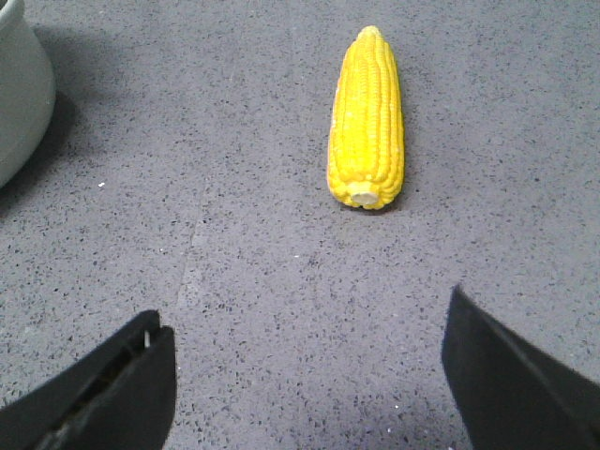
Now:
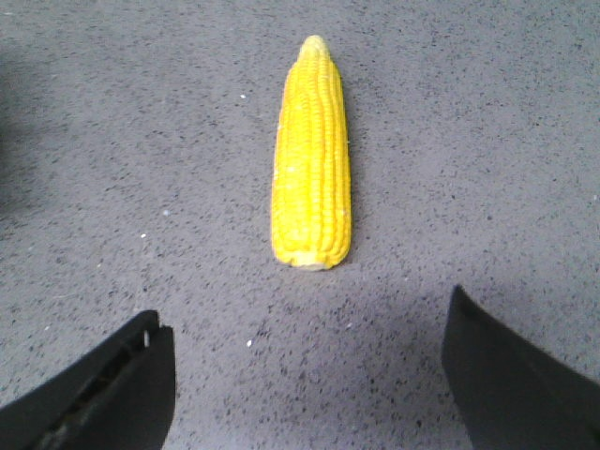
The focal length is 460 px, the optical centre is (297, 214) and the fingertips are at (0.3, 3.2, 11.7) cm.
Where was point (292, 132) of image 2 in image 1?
[351, 87]
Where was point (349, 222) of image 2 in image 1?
[402, 162]
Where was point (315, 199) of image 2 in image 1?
[372, 135]
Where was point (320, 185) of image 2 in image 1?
[376, 125]
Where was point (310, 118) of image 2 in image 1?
[368, 76]
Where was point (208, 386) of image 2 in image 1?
[260, 303]
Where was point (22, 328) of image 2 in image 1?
[89, 246]
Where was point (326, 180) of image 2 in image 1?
[382, 122]
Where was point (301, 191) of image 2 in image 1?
[358, 129]
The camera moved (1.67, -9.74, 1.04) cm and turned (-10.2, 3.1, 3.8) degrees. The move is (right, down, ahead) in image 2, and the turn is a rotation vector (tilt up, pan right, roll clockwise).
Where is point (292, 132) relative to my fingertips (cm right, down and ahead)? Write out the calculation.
Same point in image 1: (351, 87)
Lens distortion: small
With the camera's turn undone = (351, 87) rotated by (10.2, -3.1, -3.8) degrees = (317, -9)
Parallax in y = -9 − 132 = -141 px
Pixels from centre = -9 − 214 = -223 px
Depth = (focal length × move down − pixels from centre × move ahead) / parallax = (460 × (-9.74) − (-223) × 1.04) / (-141) = (-4480.4 − (-231.92)) / (-141) = -4248.48 / (-141) = 30.1 cm
Right of the camera = (x − centre x) × depth / focal length = (292 − 297) × 30.1 / 460 = -0.3 cm
Down from the camera = (y − centre y) × depth / focal length = (132 − 214) × 30.1 / 460 = -5.4 cm
Offset = (right, down, depth) − fingertips = (-0.3, -5.4, 30.1) − (0.3, 3.2, 11.7) = (-0.6, -8.6, 18.4) cm
Is that point where the fingertips would close? no
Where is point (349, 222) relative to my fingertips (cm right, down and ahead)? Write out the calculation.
Same point in image 1: (402, 162)
Lens distortion: small
With the camera's turn undone = (402, 162) rotated by (10.2, -3.1, -3.8) degrees = (373, 71)
Parallax in y = 71 − 222 = -151 px
Pixels from centre = 71 − 214 = -143 px
Depth = (focal length × move down − pixels from centre × move ahead) / parallax = (460 × (-9.74) − (-143) × 1.04) / (-151) = (-4480.4 − (-148.72)) / (-151) = -4331.68 / (-151) = 28.7 cm
Right of the camera = (x − centre x) × depth / focal length = (349 − 297) × 28.7 / 460 = 3.2 cm
Down from the camera = (y − centre y) × depth / focal length = (222 − 214) × 28.7 / 460 = 0.5 cm
Offset = (right, down, depth) − fingertips = (3.2, 0.5, 28.7) − (0.3, 3.2, 11.7) = (2.9, -2.7, 17.0) cm
Is that point where the fingertips would close? no
